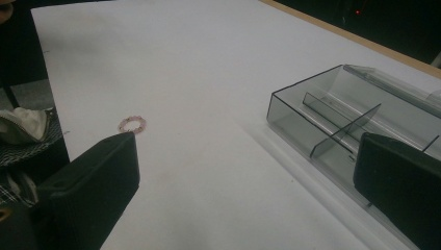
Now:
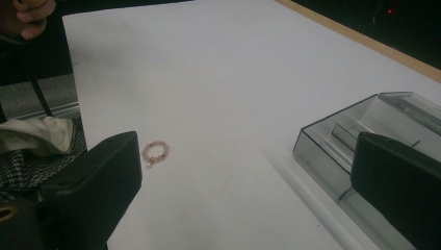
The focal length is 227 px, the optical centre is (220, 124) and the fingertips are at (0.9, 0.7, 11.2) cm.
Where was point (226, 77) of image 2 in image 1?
[200, 59]
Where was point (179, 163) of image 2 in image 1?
[156, 134]
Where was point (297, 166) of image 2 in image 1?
[272, 132]
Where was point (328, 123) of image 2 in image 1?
[298, 92]
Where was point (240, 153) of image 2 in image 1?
[216, 123]
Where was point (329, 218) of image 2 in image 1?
[302, 174]
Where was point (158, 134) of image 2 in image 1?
[135, 110]
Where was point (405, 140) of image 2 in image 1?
[369, 107]
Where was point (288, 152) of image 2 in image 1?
[263, 121]
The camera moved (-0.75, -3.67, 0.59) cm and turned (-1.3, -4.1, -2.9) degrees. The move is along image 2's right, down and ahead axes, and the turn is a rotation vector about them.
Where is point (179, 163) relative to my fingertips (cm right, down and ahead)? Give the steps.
Same point in image 1: (156, 134)
Lens distortion: small
Without the rotation = (156, 134) rotated by (1.3, 4.1, 2.9) degrees = (173, 126)
Disparity in y = 126 - 163 = -37 px
Pixels from centre = 126 - 124 = 2 px
Depth = (focal length · move down - pixels from centre · move ahead) / disparity = (227 · (-3.67) - 2 · 0.59) / (-37) = (-833.09 - 1.18) / (-37) = -834.27 / (-37) = 22.5 cm
Right of the camera = (x - centre x) · depth / focal length = (179 - 220) · 22.5 / 227 = -4.1 cm
Down from the camera = (y - centre y) · depth / focal length = (163 - 124) · 22.5 / 227 = 3.9 cm
Offset = (right, down, depth) - fingertips = (-4.1, 3.9, 22.5) - (0.9, 0.7, 11.2) = (-5.0, 3.2, 11.3) cm
Would the fingertips close on that exact spot? no
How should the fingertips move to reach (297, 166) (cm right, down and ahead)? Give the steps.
Same point in image 1: (272, 132)
Lens distortion: small
Without the rotation = (272, 132) rotated by (1.3, 4.1, 2.9) degrees = (289, 130)
Disparity in y = 130 - 166 = -36 px
Pixels from centre = 130 - 124 = 6 px
Depth = (focal length · move down - pixels from centre · move ahead) / disparity = (227 · (-3.67) - 6 · 0.59) / (-36) = (-833.09 - 3.54) / (-36) = -836.63 / (-36) = 23.2 cm
Right of the camera ≈ 8.0 cm
Down from the camera ≈ 4.2 cm
Offset = (right, down, depth) - fingertips = (8.0, 4.2, 23.2) - (0.9, 0.7, 11.2) = (7.1, 3.5, 12.0) cm
Would the fingertips close on that exact spot? no
